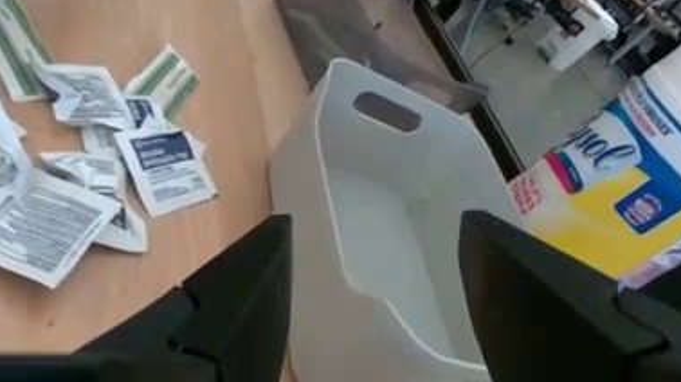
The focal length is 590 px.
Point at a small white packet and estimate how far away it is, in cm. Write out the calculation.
Location: (173, 182)
Edges: (151, 130), (183, 206)
Size in pixels = √((183 − 151)² + (206 − 130)²) = 82 px
Real size ≈ 4.6 cm
Depth = focal length × real size / size in pixels = 590 × 4.6 / 82 = 33.1 cm
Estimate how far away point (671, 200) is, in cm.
33.6
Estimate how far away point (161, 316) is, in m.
0.066
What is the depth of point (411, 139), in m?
0.416
